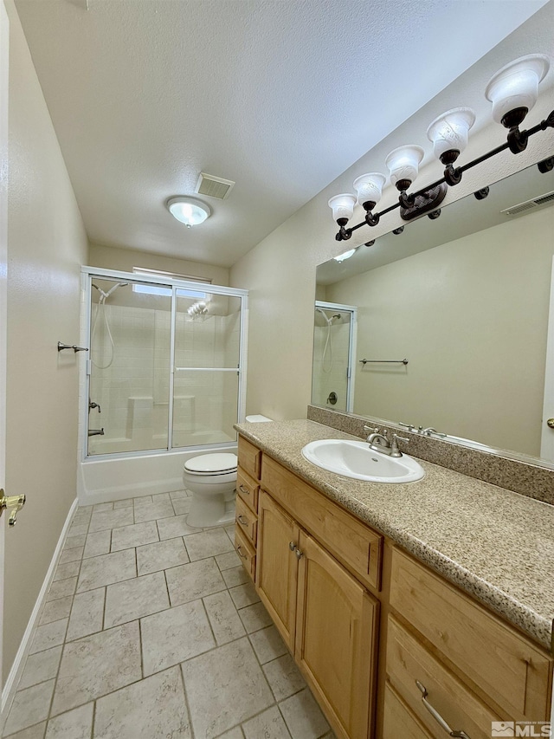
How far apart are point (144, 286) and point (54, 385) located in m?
1.64

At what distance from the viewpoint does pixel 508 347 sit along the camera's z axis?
1.00 meters

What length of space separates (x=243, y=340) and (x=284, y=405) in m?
1.17

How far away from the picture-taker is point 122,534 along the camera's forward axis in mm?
2061

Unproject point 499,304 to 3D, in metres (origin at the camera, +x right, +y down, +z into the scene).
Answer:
(0.78, -0.23, 1.03)

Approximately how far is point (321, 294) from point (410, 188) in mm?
743

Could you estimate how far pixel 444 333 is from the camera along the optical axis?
3.95 feet

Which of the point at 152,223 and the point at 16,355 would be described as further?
the point at 152,223

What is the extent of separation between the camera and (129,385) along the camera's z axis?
10.8 ft

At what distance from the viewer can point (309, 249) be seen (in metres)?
2.08

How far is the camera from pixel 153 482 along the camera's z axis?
271 cm

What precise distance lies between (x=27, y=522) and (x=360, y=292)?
6.30ft

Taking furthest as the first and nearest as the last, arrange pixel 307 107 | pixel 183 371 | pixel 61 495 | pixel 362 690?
pixel 183 371 → pixel 61 495 → pixel 307 107 → pixel 362 690

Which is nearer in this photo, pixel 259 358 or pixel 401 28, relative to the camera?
pixel 401 28

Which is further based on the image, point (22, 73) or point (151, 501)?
point (151, 501)

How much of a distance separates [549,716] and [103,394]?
3567 millimetres

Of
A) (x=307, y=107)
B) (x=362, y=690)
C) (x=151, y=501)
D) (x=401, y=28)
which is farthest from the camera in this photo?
(x=151, y=501)

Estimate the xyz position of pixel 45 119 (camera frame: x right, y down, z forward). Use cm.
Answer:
(-109, -118, 137)

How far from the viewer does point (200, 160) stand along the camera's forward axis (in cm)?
173

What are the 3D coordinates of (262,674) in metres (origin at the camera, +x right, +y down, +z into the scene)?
(-0.06, 1.23, 1.18)

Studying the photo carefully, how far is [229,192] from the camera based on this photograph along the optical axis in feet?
6.70

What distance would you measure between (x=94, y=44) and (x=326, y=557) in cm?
205

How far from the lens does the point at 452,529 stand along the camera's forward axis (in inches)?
27.3
